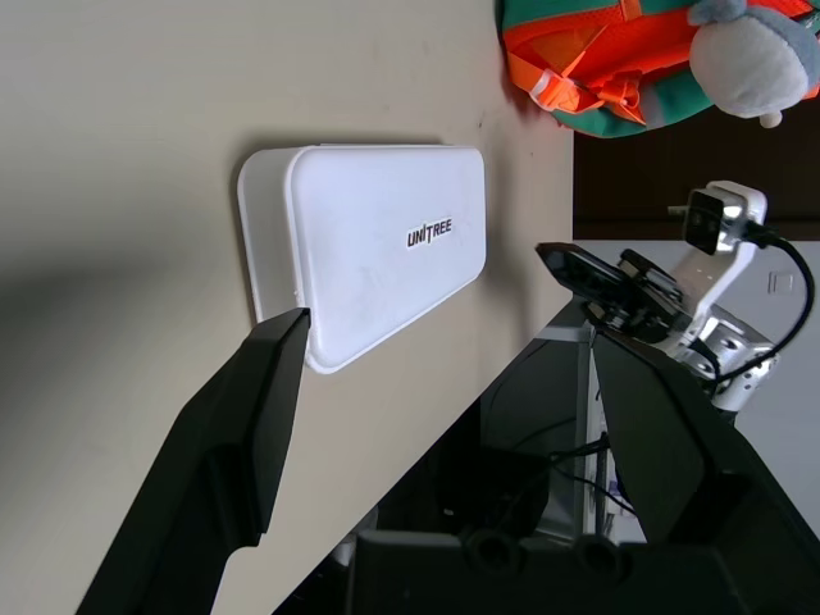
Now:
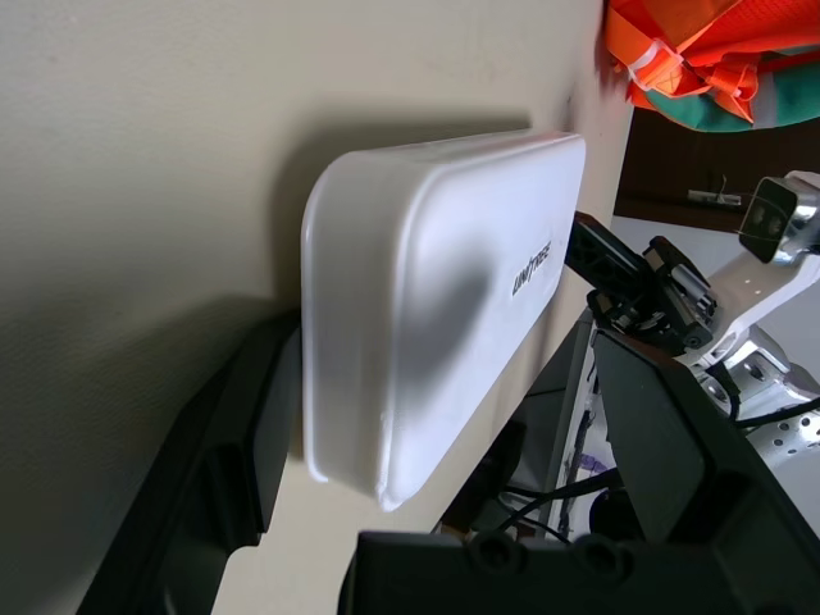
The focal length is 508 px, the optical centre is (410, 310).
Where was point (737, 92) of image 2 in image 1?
[624, 102]
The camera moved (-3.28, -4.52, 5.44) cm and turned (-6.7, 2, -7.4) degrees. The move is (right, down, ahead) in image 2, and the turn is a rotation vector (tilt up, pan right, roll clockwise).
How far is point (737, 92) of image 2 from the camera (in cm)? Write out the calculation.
Same point in image 1: (624, 102)
Lens distortion: small
Corrected for the turn = (624, 102) rotated by (6.7, -2, 7.4) degrees = (644, 63)
Disparity in x = 644 - 737 = -93 px
Pixels from centre = 644 - 410 = 234 px
Depth = (focal length * move right - pixels from centre * move ahead) / disparity = (508 * (-3.28) - 234 * 5.44) / (-93) = (-1666.24 - 1272.96) / (-93) = -2939.2 / (-93) = 31.6 cm
